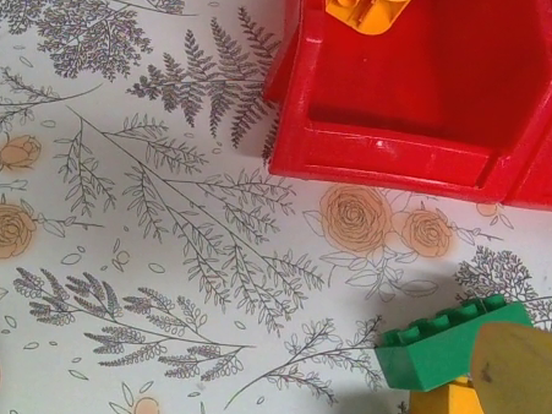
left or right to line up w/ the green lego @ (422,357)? right
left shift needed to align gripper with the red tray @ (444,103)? nope
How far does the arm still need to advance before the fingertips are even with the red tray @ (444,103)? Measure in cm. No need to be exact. approx. 20 cm
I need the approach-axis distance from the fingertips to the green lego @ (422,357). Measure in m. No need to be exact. approx. 0.08 m
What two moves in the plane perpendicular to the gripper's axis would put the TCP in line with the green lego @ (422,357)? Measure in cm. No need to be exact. 8 cm to the right, then 8 cm down
